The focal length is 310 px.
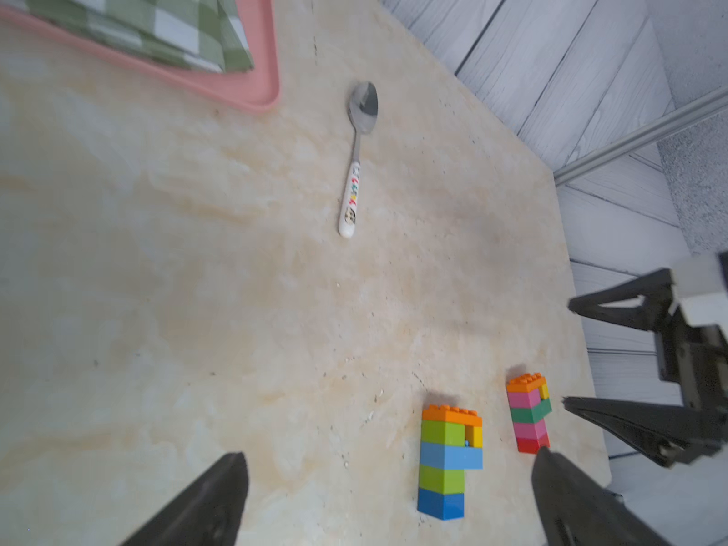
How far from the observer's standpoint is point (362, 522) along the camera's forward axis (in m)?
0.240

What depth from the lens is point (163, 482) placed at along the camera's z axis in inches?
6.92

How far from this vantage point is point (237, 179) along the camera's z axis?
0.820 ft

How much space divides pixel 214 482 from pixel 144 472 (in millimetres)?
135

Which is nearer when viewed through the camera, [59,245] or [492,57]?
[59,245]

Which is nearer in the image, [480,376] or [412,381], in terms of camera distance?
[412,381]

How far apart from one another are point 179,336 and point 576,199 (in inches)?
34.37

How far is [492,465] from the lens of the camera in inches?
14.04

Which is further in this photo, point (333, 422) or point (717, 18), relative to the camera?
point (717, 18)

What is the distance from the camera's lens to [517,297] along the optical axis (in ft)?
1.647

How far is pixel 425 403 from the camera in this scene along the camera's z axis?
1.032 feet

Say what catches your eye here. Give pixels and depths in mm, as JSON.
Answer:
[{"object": "metal spoon", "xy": [354, 160], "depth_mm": 329}]

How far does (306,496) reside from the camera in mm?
219

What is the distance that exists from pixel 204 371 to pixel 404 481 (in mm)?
199

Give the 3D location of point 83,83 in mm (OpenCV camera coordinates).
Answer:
(-170, -107, 205)

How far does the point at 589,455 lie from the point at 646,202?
1.718ft

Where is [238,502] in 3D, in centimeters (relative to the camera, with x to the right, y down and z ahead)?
(-3.6, 6.3, 8.8)

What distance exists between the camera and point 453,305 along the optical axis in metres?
0.387
